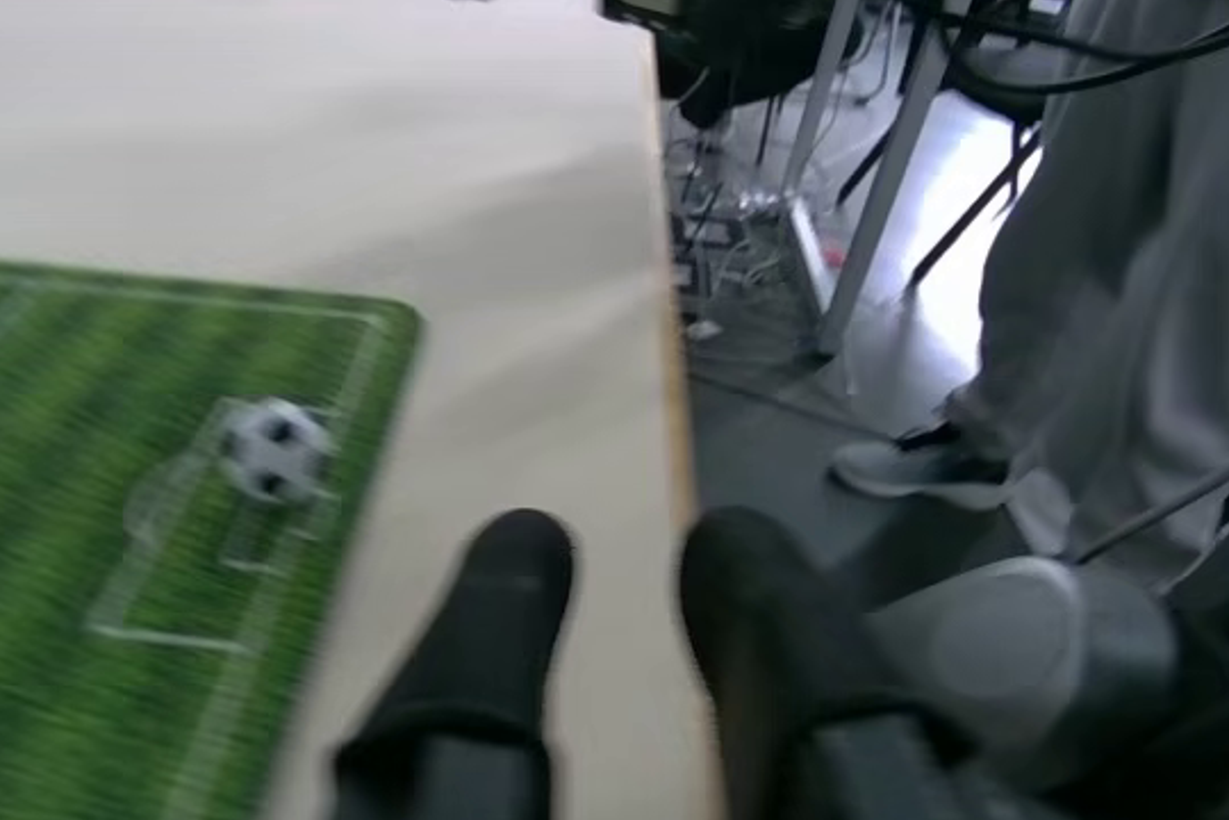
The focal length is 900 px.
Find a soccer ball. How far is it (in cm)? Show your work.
Position in the image: (274, 445)
Endpoints: (221, 451), (328, 451)
Size in pixels = 328 - 221 = 107 px
True size ~ 2.5 cm
Distance = focal length * true size / size in pixels = 900 * 2.5 / 107 = 21.0 cm
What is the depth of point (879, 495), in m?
1.322
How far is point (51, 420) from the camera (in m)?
0.227
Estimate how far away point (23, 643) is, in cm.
17.2
